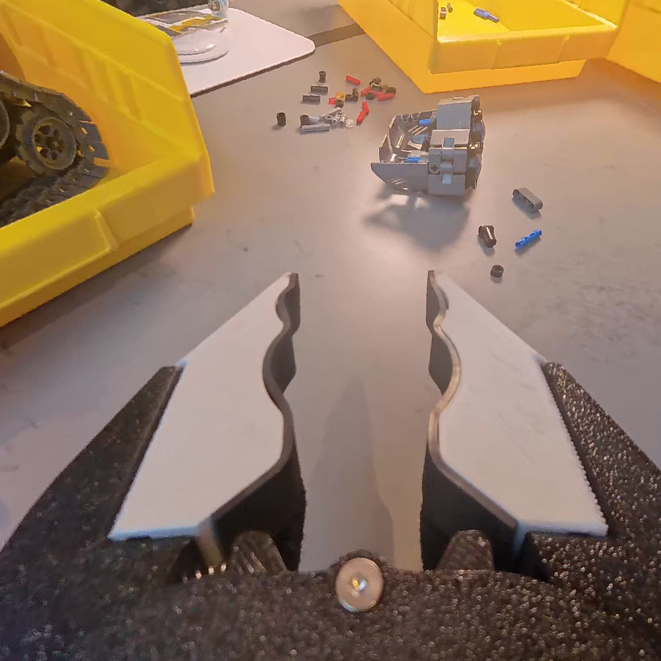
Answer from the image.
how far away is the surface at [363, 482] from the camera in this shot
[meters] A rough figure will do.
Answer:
0.18 meters
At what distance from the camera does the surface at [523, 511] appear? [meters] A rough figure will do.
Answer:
0.06 meters
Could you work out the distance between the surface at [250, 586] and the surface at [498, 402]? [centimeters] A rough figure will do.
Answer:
5 centimeters
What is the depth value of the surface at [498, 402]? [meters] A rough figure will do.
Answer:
0.08 meters
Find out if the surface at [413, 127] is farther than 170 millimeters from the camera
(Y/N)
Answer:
Y
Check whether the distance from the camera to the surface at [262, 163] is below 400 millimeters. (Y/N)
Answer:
Y
